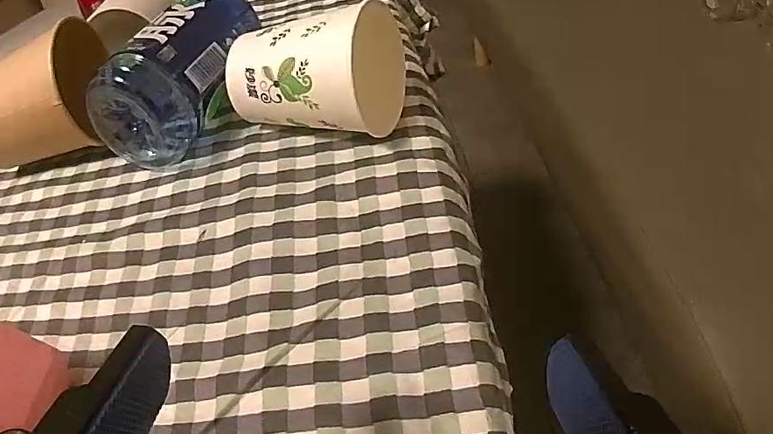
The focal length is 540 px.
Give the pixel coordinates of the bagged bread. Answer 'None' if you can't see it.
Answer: None
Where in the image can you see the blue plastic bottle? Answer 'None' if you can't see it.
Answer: <170, 78>
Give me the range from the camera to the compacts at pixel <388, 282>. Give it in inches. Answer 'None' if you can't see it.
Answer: None
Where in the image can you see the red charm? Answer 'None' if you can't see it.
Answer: None
